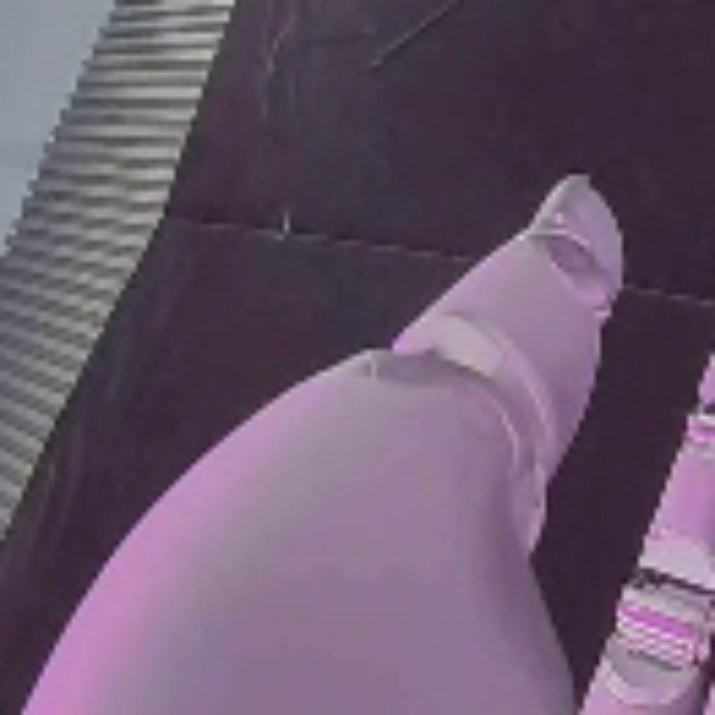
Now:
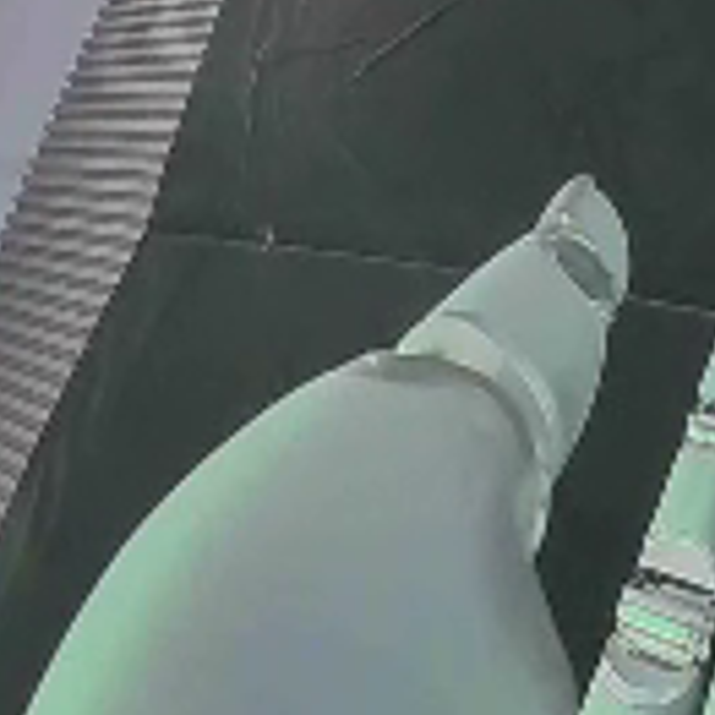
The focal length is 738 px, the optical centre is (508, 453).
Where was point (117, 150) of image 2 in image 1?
[133, 136]
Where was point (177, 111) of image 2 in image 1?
[193, 99]
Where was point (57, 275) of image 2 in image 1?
[72, 260]
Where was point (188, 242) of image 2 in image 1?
[205, 229]
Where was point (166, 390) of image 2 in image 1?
[183, 376]
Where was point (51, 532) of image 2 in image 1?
[68, 516]
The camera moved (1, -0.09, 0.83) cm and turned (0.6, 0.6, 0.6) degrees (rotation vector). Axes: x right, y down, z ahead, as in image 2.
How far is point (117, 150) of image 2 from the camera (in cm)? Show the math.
Same point in image 1: (133, 136)
Lens distortion: too large to triangulate
Estimated depth ~ 115.4 cm
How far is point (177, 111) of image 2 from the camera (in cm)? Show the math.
Same point in image 1: (193, 99)
Lens distortion: too large to triangulate
Estimated depth ~ 111.7 cm
